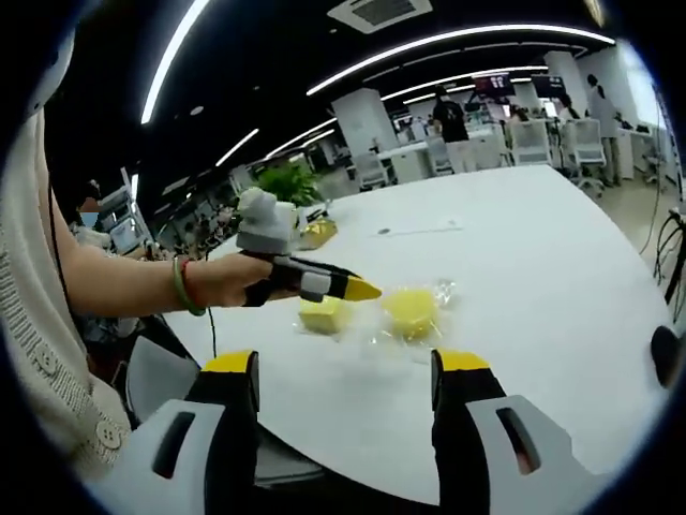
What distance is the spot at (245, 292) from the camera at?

I'd estimate 25.5 cm.

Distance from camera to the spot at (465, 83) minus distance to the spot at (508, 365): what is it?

My estimate is 358.1 cm.

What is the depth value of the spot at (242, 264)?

Depth: 23.5 cm.

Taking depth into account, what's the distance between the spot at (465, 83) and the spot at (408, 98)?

That's roughly 160.4 cm.

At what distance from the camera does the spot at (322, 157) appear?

Maybe 531.6 cm.

